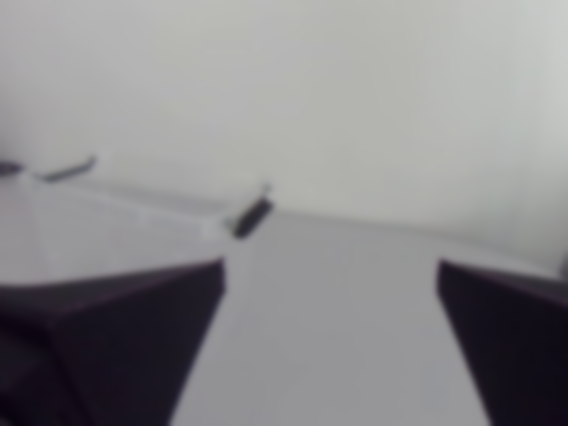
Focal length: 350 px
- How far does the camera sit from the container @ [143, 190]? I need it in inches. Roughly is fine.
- 19 in
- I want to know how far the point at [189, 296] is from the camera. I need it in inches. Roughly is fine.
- 3 in
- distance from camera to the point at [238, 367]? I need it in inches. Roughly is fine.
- 14 in
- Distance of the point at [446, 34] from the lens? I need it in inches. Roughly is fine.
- 25 in
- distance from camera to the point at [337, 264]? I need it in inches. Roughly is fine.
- 23 in
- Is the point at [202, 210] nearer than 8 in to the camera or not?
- No
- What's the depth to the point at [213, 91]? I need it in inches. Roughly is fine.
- 29 in
